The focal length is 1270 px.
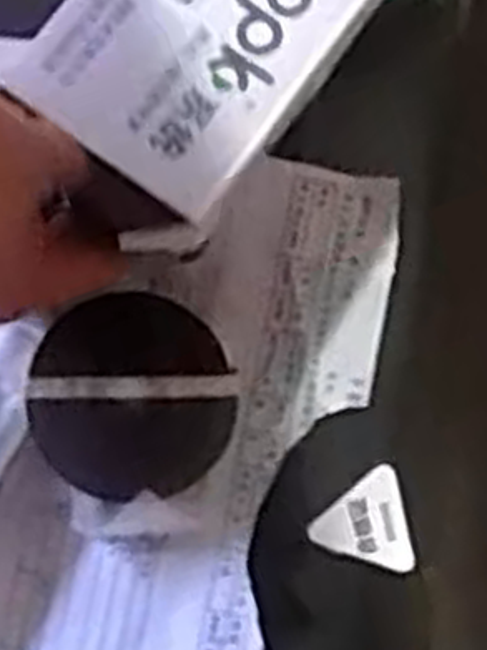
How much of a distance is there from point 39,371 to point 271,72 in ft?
0.493

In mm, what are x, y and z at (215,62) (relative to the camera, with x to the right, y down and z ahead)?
(-10, -100, 493)

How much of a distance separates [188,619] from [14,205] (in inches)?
7.56

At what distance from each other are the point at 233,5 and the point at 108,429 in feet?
0.567

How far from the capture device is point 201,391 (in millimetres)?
516

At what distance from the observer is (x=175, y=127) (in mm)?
486

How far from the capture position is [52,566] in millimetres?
536

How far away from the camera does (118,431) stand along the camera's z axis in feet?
1.681

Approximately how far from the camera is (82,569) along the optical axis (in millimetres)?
531

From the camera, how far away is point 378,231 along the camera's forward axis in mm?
555

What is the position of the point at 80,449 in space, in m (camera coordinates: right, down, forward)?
(-0.065, 0.050, 0.510)

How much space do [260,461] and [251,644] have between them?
0.077 metres

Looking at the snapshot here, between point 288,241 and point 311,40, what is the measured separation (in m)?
0.097

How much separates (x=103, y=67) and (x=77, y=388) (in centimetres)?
12.6

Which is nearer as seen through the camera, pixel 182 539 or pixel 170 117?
pixel 170 117

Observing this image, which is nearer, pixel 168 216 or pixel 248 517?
pixel 168 216

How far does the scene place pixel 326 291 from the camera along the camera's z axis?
553mm

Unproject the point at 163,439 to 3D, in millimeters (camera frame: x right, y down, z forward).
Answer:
(-32, 46, 512)

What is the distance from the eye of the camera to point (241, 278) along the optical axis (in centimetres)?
56.2

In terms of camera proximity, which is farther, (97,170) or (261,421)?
(261,421)

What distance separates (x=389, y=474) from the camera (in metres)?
0.536
